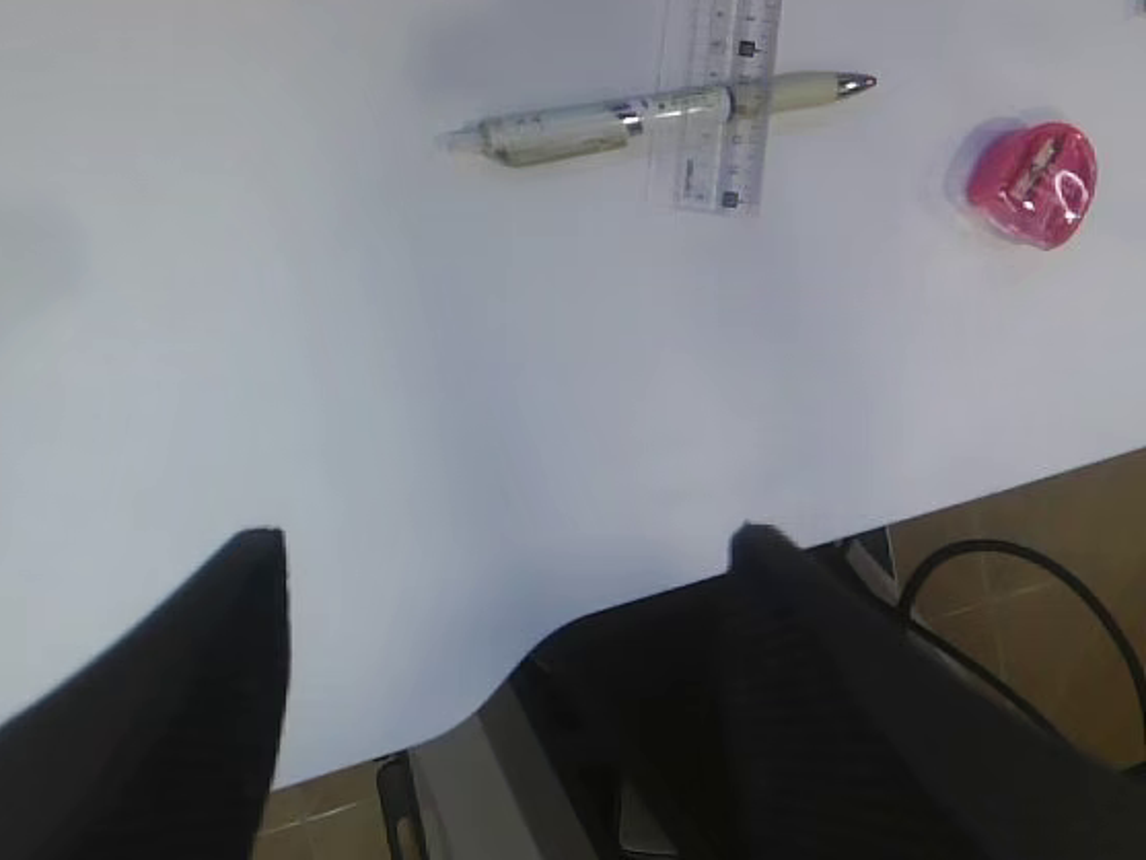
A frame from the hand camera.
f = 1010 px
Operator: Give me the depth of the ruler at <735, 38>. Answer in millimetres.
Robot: 344
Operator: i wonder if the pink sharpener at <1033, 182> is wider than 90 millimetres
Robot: no
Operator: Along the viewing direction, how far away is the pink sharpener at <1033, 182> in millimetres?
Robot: 352
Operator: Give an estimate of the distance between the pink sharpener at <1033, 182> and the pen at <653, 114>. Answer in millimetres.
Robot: 135
